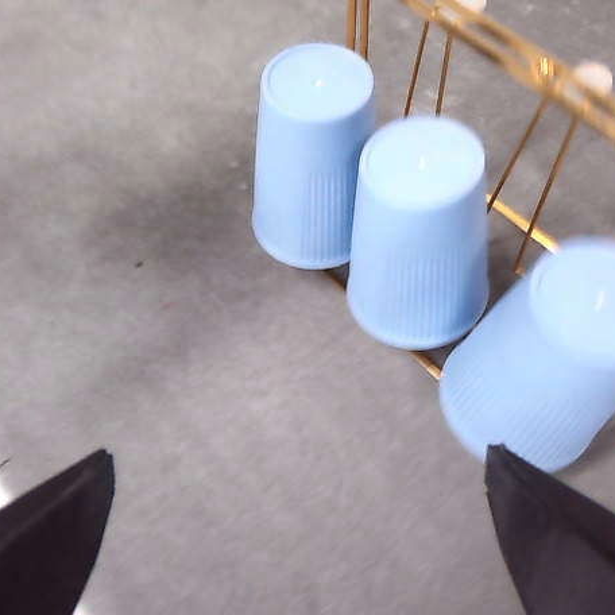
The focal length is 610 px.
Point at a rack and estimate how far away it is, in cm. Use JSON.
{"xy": [614, 115], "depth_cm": 26.6}
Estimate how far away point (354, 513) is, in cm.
34.9
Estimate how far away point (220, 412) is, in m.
0.383
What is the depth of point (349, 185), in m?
0.326
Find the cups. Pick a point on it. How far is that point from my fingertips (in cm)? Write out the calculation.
Where the fingertips would meet: pixel (304, 467), depth: about 12.3 cm
Cups: pixel (313, 134), depth: about 29.6 cm
Ahead = object depth - fingertip depth = 29.6 - 12.3 = 17.3 cm
Right of the fingertips: about 0.6 cm
Down from the fingertips: about -12.1 cm
Total distance = sqrt(ahead^2 + right^2 + down^2) = sqrt(17.3^2 + 0.6^2 + (-12.1)^2) = 21.1 cm
